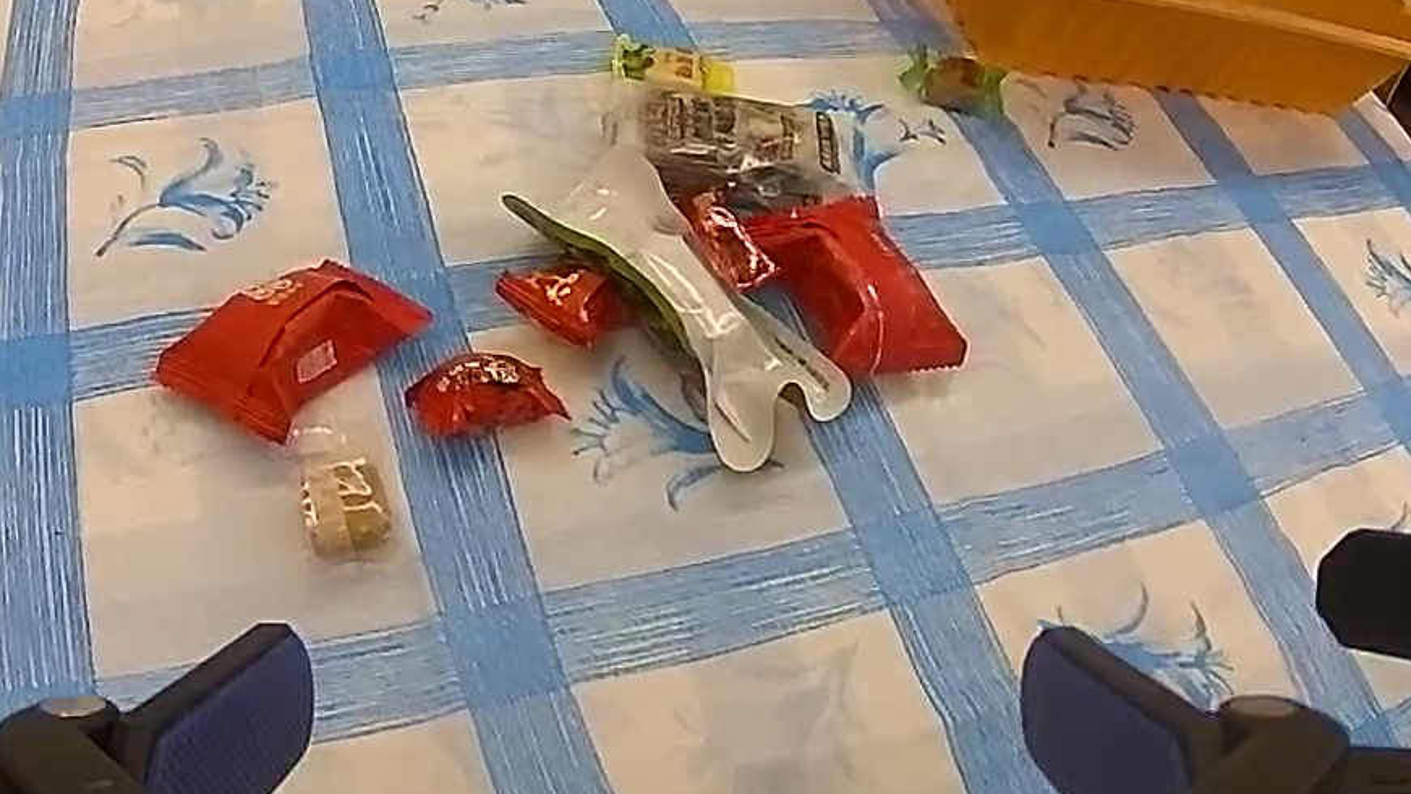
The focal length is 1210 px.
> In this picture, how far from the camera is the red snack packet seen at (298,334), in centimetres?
31.6cm
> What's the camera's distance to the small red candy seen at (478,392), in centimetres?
32.4cm
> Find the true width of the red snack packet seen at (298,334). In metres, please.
0.036m
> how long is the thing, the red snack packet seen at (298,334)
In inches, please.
2.3in
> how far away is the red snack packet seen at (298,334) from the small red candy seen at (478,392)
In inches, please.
2.0in
